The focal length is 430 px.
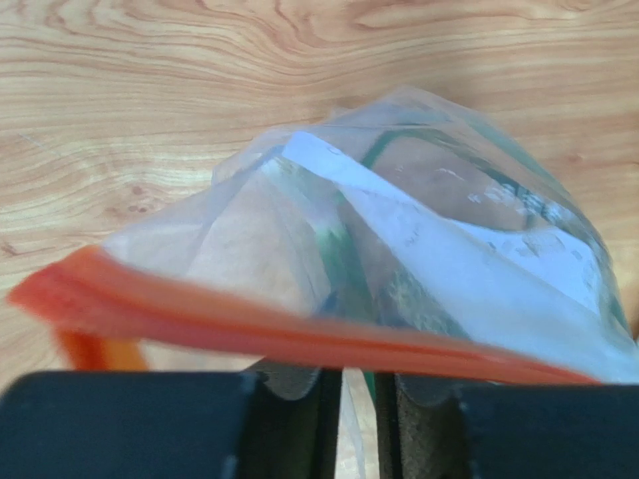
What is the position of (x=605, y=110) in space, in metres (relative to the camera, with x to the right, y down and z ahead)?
(0.190, -0.086, 0.269)

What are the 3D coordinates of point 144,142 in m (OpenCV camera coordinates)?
(-0.098, -0.055, 0.253)

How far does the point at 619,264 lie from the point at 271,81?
0.274 m

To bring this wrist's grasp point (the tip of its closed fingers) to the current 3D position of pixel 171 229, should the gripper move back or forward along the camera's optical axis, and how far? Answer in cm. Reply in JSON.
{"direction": "forward", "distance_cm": 11.4}

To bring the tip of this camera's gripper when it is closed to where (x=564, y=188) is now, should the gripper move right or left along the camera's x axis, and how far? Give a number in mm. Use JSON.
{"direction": "right", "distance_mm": 152}

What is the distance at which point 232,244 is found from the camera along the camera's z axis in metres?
0.258

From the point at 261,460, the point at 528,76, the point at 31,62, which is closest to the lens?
the point at 261,460

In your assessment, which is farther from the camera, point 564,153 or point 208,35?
point 564,153

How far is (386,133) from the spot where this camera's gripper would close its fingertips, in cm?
13.2

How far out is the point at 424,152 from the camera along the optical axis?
0.246 meters

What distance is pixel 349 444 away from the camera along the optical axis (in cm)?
31.1

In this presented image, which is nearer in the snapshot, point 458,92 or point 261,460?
point 261,460

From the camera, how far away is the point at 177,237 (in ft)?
0.861

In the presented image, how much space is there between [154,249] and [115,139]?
0.065 meters

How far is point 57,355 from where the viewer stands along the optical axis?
0.912 feet

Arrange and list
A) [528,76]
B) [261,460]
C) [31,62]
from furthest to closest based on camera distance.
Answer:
[528,76] → [31,62] → [261,460]

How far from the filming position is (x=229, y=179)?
25.8 cm

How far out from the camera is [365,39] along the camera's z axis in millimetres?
249

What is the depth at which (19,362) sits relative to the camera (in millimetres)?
277

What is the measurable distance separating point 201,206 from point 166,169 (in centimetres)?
2.8

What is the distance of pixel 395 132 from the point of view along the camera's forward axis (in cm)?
24.9

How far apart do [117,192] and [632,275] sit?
1.165ft

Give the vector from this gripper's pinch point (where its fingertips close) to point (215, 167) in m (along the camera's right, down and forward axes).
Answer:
(-0.074, -0.062, 0.111)

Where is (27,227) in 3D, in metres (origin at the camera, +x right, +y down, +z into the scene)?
(-0.164, -0.007, 0.259)

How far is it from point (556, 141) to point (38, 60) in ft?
1.002

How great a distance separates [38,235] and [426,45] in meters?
0.250
